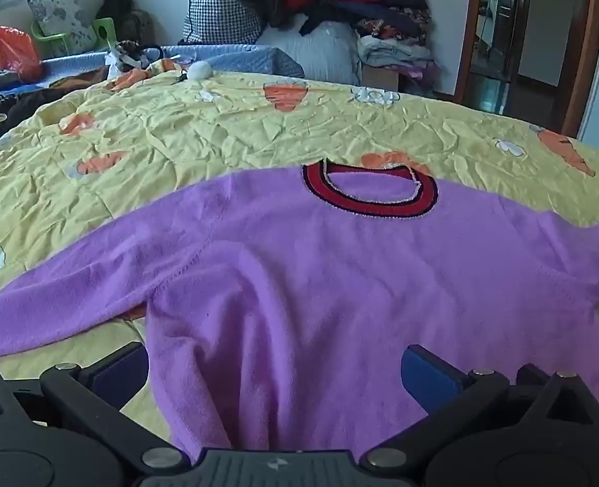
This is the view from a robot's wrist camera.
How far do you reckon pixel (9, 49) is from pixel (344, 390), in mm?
1712 millimeters
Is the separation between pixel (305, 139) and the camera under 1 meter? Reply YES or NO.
YES
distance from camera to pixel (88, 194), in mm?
468 millimeters
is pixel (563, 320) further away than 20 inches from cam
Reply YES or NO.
NO
